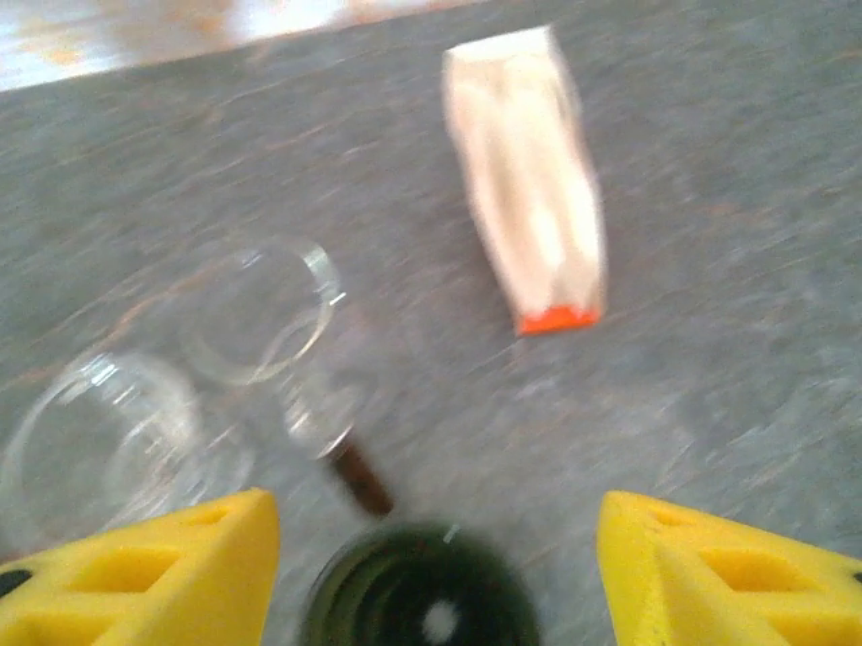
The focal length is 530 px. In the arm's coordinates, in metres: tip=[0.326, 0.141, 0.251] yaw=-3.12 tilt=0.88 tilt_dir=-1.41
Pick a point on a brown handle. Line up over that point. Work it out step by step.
Brown handle: pixel (361, 477)
Where the gripper would land: (501, 540)
Offset right in the picture ≈ -0.065 m
Offset up in the picture ≈ 0.028 m
Picture right, in the arm's axes = (cos(yaw), sin(yaw)) = (cos(-3.12), sin(-3.12)) = (-1.000, -0.022)
Picture up, in the arm's axes = (-sin(yaw), cos(yaw)) = (0.022, -1.000)
Move = offset right * picture right + offset up * picture up = -0.065 * (-1.000, -0.022) + 0.028 * (0.022, -1.000) = (0.066, -0.027) m
New position = tip + move = (0.326, 0.141) + (0.066, -0.027) = (0.392, 0.114) m
Distance to move = sqrt(0.066^2 + (-0.027)^2) = 0.071 m
Lined up to begin with (within 0.02 m)? 0.071 >= 0.02, so no
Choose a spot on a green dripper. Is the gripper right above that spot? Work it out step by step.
Green dripper: pixel (420, 598)
Where the gripper would land: (501, 540)
Offset right in the picture ≈ -0.046 m
Offset up in the picture ≈ -0.030 m
Picture right, in the arm's axes = (cos(yaw), sin(yaw)) = (cos(-3.12), sin(-3.12)) = (-1.000, -0.022)
Picture up, in the arm's axes = (-sin(yaw), cos(yaw)) = (0.022, -1.000)
Move = offset right * picture right + offset up * picture up = -0.046 * (-1.000, -0.022) + (-0.030) * (0.022, -1.000) = (0.045, 0.031) m
New position = tip + move = (0.326, 0.141) + (0.045, 0.031) = (0.371, 0.172) m
Distance to move = sqrt(0.045^2 + 0.031^2) = 0.055 m
Lined up (within 0.02 m)? 0.055 >= 0.02, so no
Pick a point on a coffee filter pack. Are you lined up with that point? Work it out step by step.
Coffee filter pack: pixel (525, 176)
Where the gripper would land: (501, 540)
Offset right in the picture ≈ 0.026 m
Offset up in the picture ≈ 0.178 m
Picture right, in the arm's axes = (cos(yaw), sin(yaw)) = (cos(-3.12), sin(-3.12)) = (-1.000, -0.022)
Picture up, in the arm's axes = (-sin(yaw), cos(yaw)) = (0.022, -1.000)
Move = offset right * picture right + offset up * picture up = 0.026 * (-1.000, -0.022) + 0.178 * (0.022, -1.000) = (-0.022, -0.179) m
New position = tip + move = (0.326, 0.141) + (-0.022, -0.179) = (0.304, -0.038) m
Distance to move = sqrt((-0.022)^2 + (-0.179)^2) = 0.180 m
Lined up (within 0.02 m)? 0.180 >= 0.02, so no
